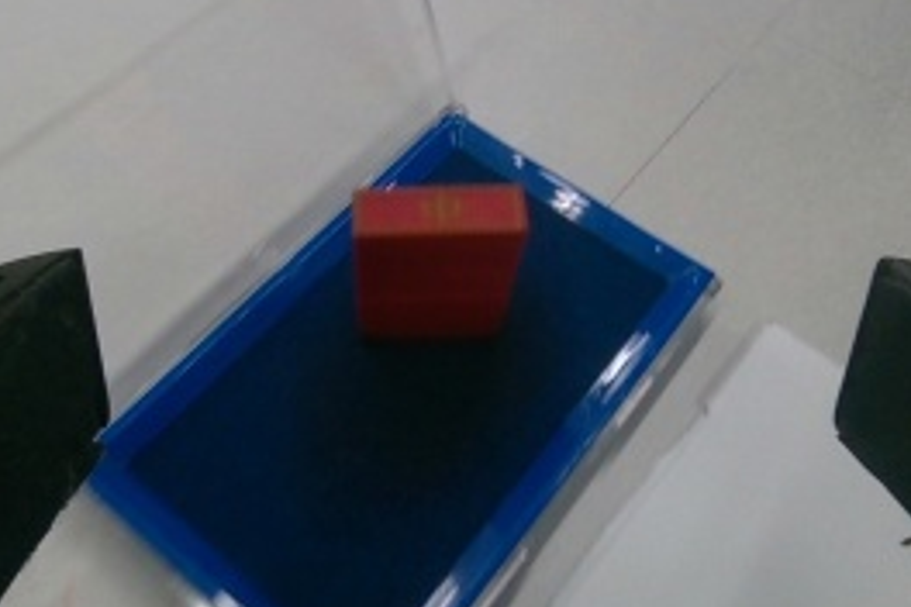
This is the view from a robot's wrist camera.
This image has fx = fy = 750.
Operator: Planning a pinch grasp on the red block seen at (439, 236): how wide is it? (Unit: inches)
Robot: 1.2in
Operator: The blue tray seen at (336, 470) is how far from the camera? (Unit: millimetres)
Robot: 159mm
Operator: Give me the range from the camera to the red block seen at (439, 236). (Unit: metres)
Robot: 0.138m
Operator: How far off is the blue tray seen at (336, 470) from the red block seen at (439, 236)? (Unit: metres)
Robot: 0.055m
